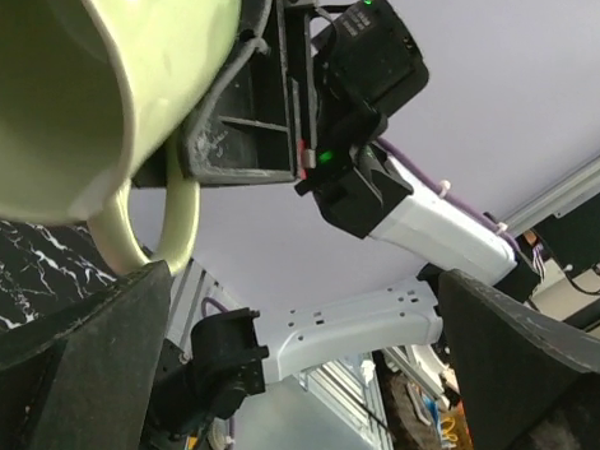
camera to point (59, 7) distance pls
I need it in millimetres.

171 millimetres.

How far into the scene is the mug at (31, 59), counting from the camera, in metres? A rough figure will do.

0.17 metres.

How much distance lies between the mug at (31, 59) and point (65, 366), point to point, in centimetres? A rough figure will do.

12 centimetres.

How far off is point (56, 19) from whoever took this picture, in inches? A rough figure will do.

7 inches.

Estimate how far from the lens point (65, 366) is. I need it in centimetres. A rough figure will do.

8 centimetres.

